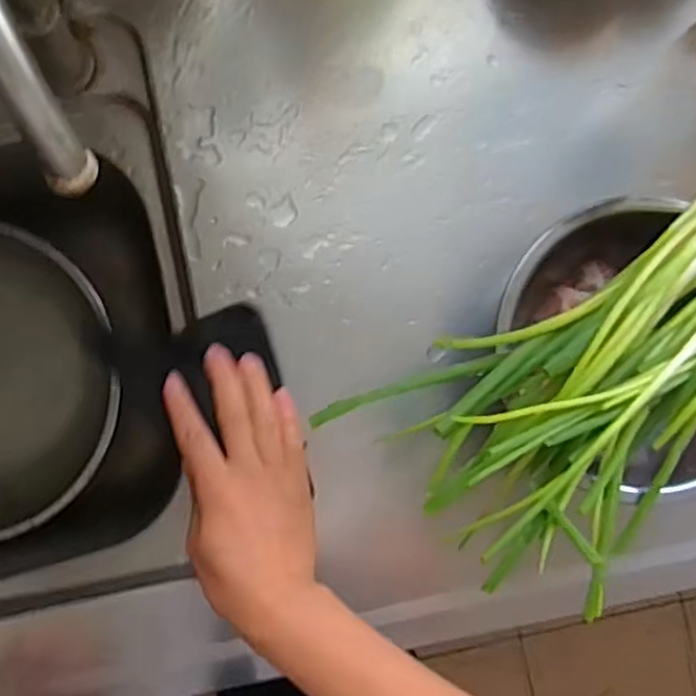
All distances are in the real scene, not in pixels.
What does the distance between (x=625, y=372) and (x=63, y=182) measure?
32.3 cm

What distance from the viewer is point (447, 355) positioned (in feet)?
1.675

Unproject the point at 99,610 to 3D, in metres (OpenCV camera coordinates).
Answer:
(-0.192, 0.202, 0.548)

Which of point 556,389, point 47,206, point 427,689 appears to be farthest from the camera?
point 47,206

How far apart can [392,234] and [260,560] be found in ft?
0.771

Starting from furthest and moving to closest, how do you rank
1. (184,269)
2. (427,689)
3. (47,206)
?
1. (47,206)
2. (184,269)
3. (427,689)

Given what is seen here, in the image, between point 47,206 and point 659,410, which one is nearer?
point 659,410

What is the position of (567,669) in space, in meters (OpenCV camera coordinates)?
(0.374, 0.558, 1.314)

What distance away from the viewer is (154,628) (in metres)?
0.563

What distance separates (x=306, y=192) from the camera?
50.9 centimetres

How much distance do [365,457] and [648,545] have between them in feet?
0.714

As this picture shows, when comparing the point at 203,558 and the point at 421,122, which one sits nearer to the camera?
the point at 203,558

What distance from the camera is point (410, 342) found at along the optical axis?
51.7cm

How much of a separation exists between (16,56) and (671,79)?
0.467 metres

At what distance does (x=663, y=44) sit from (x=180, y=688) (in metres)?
0.596

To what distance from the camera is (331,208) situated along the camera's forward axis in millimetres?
511

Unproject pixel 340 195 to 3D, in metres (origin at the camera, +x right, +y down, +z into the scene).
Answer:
(-0.007, -0.105, 0.511)

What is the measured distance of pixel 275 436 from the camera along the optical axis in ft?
1.550

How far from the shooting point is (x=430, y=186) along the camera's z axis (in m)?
0.520

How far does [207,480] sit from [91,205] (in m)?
0.317

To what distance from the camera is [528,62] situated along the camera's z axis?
1.764ft

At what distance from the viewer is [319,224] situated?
0.509m

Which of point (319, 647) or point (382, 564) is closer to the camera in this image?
point (319, 647)
